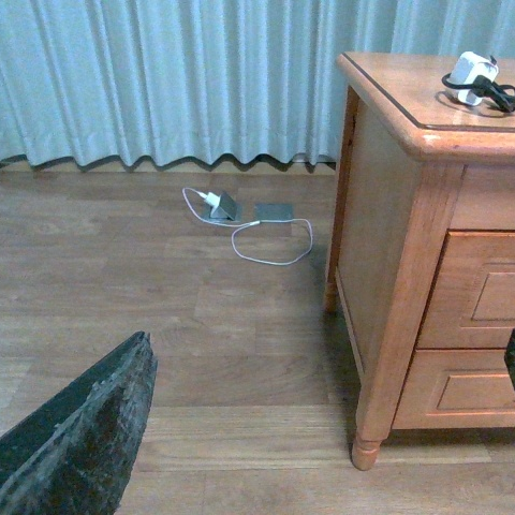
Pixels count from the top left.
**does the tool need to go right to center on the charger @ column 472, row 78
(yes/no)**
yes

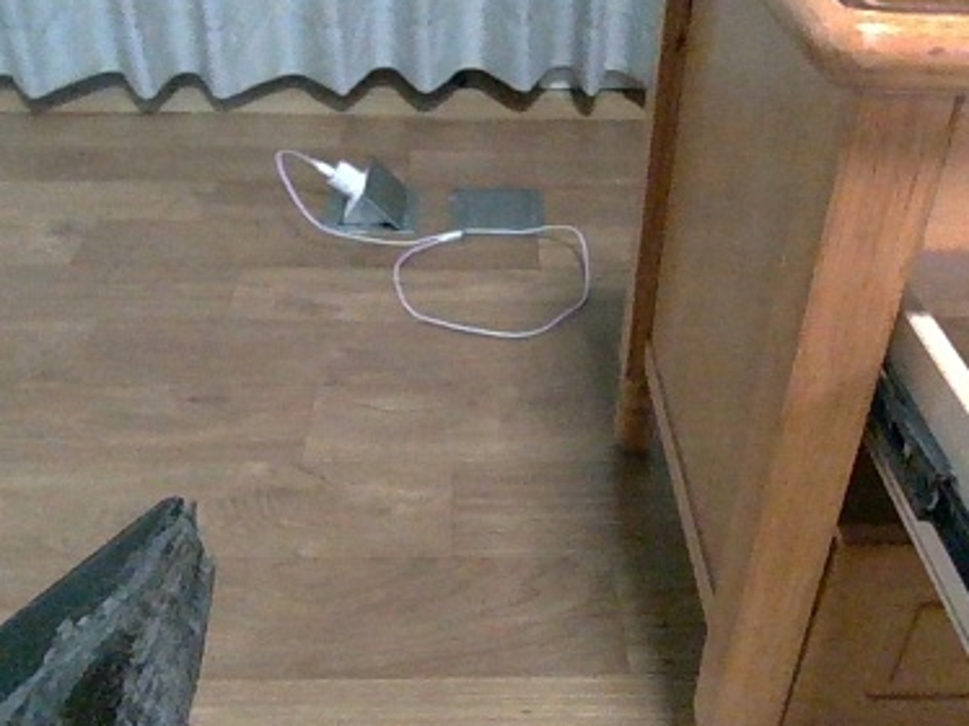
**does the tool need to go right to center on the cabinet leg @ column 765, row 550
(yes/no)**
yes

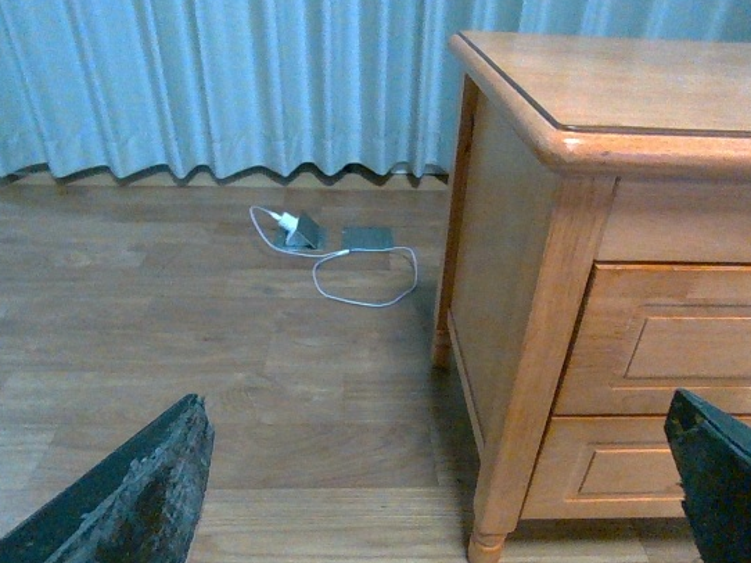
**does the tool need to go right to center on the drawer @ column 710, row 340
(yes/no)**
yes

